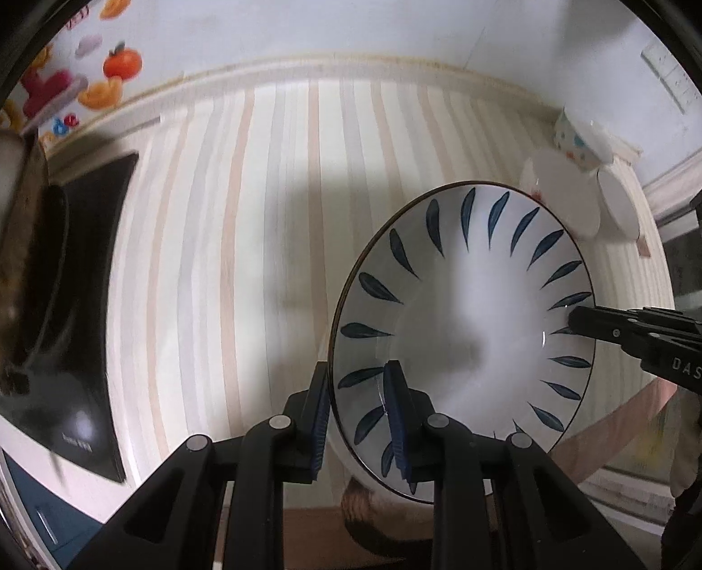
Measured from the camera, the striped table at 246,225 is 24.4 cm away.
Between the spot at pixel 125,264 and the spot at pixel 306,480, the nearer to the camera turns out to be the spot at pixel 306,480.
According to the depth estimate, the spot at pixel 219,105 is 27.9 cm from the camera.
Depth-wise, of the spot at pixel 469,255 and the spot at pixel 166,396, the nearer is the spot at pixel 469,255.
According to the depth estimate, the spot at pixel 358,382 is 12.0 cm from the camera.
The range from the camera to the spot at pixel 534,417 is 13.0 cm.
